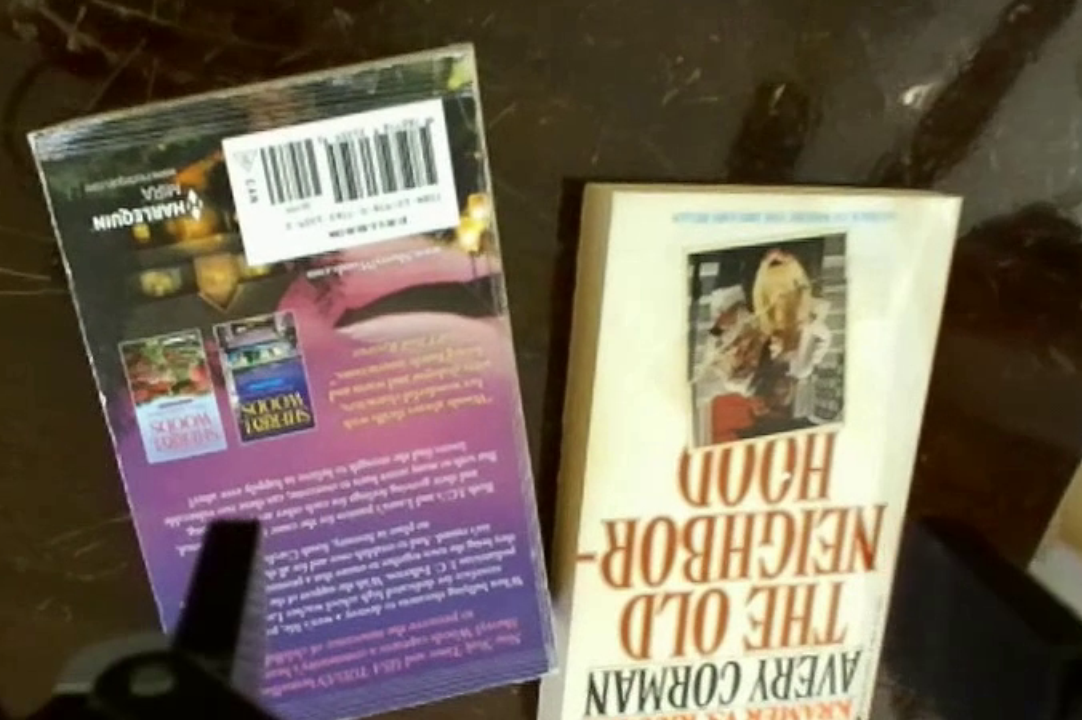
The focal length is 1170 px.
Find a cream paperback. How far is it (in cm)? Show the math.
Pixel: (759, 500)
Edges: (560, 466), (906, 497)
Size in the image = √((906 - 560)² + (497 - 466)²) = 347 px
True size ≈ 10.7 cm
Distance from the camera = focal length · true size / size in the image = 1170 · 10.7 / 347 = 36.1 cm
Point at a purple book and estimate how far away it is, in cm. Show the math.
Pixel: (359, 405)
Edges: (248, 84), (371, 716)
Size in the image = √((371 - 248)² + (716 - 84)²) = 644 px
True size ≈ 17.5 cm
Distance from the camera = focal length · true size / size in the image = 1170 · 17.5 / 644 = 31.8 cm
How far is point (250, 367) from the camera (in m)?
0.30
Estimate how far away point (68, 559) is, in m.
0.33
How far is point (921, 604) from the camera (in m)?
0.15
